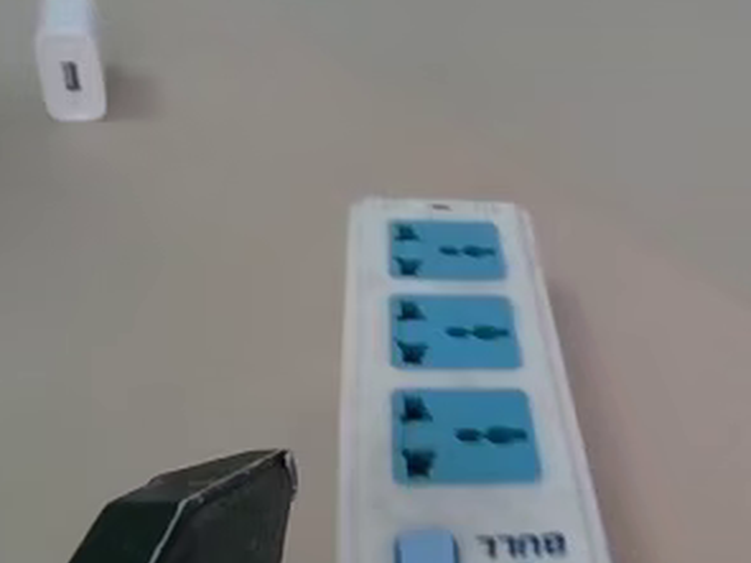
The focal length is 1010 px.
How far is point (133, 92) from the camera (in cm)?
43.9
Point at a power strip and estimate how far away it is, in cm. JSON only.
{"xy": [464, 454], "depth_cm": 22.9}
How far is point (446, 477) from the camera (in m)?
0.223
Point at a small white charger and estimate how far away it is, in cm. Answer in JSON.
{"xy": [67, 54], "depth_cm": 39.2}
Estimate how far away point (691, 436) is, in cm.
30.7
